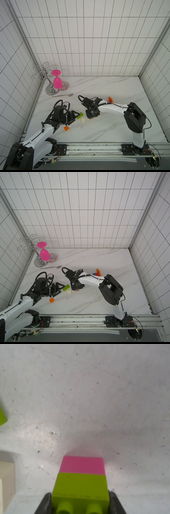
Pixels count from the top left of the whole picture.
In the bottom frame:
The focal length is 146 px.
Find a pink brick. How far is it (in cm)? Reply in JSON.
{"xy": [82, 465], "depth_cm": 10.1}
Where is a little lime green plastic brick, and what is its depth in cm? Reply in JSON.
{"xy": [80, 483], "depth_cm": 8.5}
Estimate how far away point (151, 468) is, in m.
0.113
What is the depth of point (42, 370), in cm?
9.7
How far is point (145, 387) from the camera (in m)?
0.097
